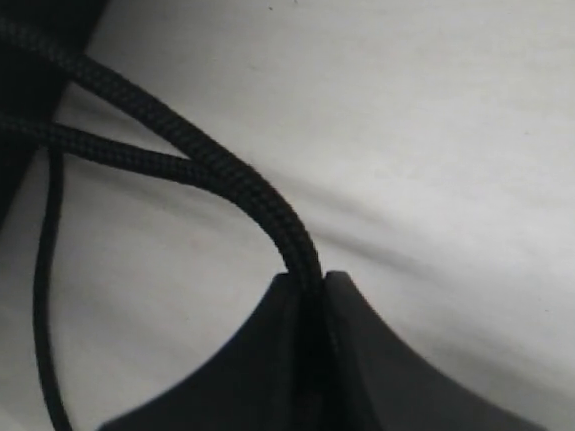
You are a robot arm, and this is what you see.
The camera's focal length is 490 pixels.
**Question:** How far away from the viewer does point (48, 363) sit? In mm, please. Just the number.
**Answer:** 268

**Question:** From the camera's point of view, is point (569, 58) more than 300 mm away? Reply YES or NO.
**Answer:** NO

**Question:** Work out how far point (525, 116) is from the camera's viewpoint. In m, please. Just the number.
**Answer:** 0.188

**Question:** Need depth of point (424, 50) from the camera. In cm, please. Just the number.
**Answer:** 20.7

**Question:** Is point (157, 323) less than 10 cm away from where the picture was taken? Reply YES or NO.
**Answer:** NO

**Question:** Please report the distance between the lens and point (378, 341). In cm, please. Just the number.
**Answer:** 8.4

